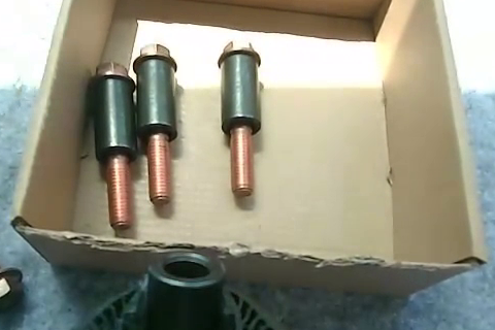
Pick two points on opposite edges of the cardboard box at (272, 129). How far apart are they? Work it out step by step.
Actual size ~ 15.4 cm
Edges: (30, 129), (465, 129)
Size in the image = 465 - 30 = 435 px
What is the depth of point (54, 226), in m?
0.173
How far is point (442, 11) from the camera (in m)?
0.193
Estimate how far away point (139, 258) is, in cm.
16.1
